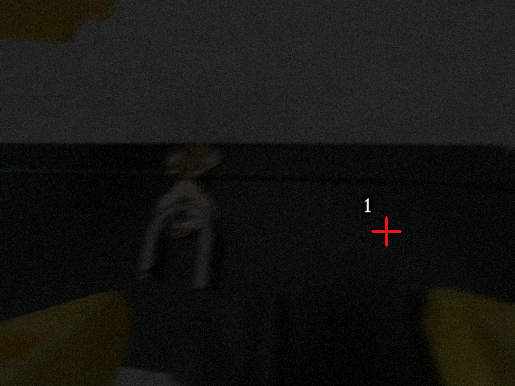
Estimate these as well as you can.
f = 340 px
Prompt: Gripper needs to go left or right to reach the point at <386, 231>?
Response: right

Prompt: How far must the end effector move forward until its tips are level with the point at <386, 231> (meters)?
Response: roughly 0.03 meters

